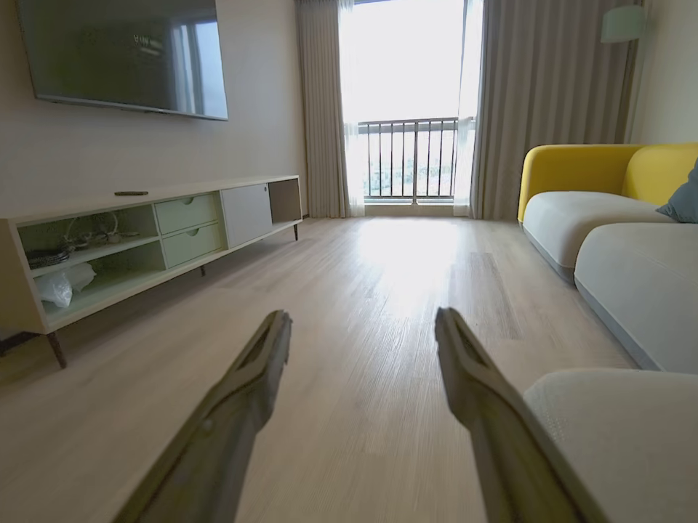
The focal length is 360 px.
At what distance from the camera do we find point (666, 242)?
1043mm

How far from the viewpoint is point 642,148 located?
7.007ft

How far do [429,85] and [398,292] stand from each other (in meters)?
2.617

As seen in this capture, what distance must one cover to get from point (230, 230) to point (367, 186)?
2203 mm

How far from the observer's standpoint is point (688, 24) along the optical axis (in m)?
2.160

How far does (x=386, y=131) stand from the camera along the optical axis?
144.33 inches

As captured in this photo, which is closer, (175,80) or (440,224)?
(175,80)

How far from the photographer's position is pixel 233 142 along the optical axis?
255.7cm

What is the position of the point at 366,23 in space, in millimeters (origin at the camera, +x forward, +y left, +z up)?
(3440, -173, 2284)

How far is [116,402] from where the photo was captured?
1.022m

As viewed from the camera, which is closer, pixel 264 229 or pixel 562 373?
pixel 562 373

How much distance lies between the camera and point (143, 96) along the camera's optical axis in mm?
1717

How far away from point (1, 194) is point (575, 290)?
2308 millimetres

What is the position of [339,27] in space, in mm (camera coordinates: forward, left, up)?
(3306, 82, 2149)

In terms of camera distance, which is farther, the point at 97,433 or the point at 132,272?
the point at 132,272

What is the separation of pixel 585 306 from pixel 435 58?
286.7cm

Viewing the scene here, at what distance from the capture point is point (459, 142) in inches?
136.89
